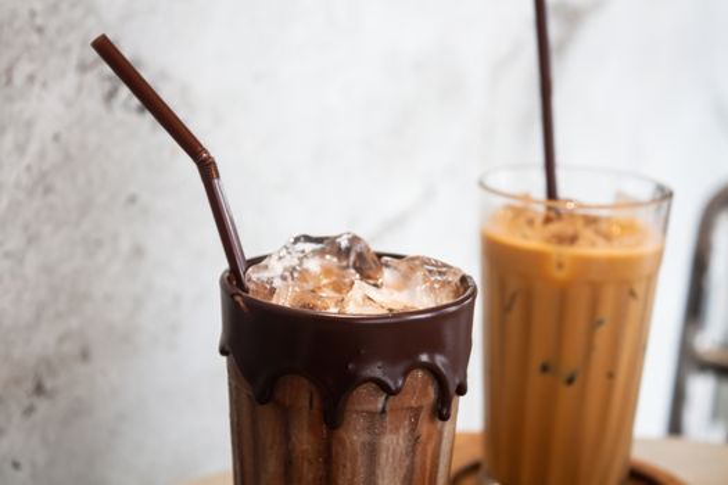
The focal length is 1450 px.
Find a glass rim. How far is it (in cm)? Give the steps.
Location: (570, 203)
Edges: (479, 180), (671, 194)
Apparent size = sqrt((671 - 479)**2 + (194 - 180)**2) = 193 px
Physical size ~ 8.6 cm
Distance = focal length * physical size / apparent size = 1450 * 8.6 / 193 = 64.6 cm
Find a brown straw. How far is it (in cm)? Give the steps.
Location: (186, 146)
Edges: (103, 35), (244, 273)
Apparent size = sqrt((244 - 103)**2 + (273 - 35)**2) = 277 px
Physical size ~ 9.2 cm
Distance = focal length * physical size / apparent size = 1450 * 9.2 / 277 = 48.2 cm
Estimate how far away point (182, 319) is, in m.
0.665
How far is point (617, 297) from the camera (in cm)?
61.6
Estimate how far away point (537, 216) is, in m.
0.620
